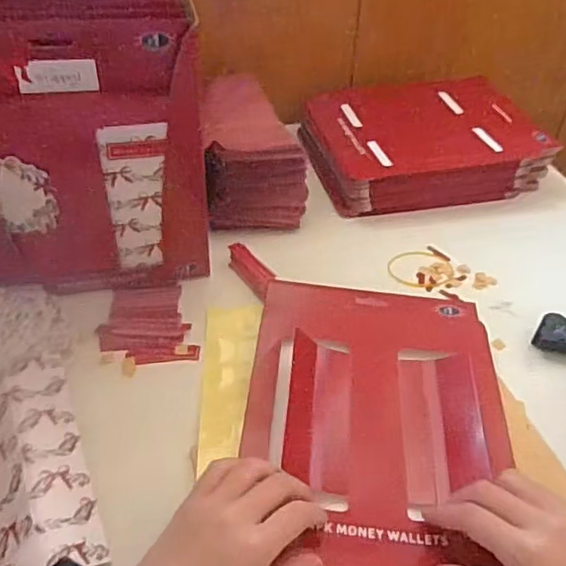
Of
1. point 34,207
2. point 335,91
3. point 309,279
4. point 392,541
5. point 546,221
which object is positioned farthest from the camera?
point 335,91

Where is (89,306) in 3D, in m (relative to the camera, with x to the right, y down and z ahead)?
(-0.171, 0.020, 0.509)

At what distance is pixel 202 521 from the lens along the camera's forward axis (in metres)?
0.33

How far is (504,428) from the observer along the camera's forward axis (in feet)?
1.40

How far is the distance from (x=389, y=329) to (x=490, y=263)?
0.516 ft

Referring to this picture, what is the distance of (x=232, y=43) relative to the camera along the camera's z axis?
0.70 meters

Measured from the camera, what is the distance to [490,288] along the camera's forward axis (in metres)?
0.56

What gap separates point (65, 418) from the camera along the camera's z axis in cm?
42.8

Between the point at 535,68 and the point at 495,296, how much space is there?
0.51 m

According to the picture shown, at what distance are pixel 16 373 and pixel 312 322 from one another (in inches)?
9.47

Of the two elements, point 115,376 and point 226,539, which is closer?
point 226,539

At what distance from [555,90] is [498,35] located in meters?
0.17

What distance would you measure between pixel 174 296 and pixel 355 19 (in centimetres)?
45.7

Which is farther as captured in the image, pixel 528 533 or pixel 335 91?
pixel 335 91

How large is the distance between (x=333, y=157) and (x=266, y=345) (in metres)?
0.29

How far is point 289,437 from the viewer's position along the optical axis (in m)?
0.41

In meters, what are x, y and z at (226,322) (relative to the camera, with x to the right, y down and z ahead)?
(-0.050, 0.036, 0.518)

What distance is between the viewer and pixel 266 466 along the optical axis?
1.202ft

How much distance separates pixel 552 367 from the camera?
1.629ft

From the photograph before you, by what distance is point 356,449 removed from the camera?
41.8cm

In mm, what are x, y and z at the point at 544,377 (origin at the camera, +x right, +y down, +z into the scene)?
(222, 81, 491)

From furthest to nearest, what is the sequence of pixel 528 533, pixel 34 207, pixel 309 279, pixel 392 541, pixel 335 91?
pixel 335 91 → pixel 309 279 → pixel 34 207 → pixel 392 541 → pixel 528 533

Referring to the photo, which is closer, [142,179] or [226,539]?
[226,539]
